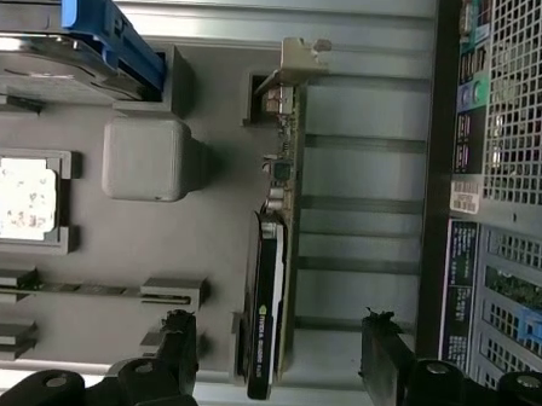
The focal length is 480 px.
straight-line distance the surface at 508,57 to the surface at 349,206: 13 centimetres.
estimated depth of the surface at 304,303: 32 centimetres.
measured depth of the surface at 82,1: 14 centimetres.
sensor-to-surface at 540,323 distance: 19 centimetres.
the surface at 534,40 distance from lens: 21 centimetres.
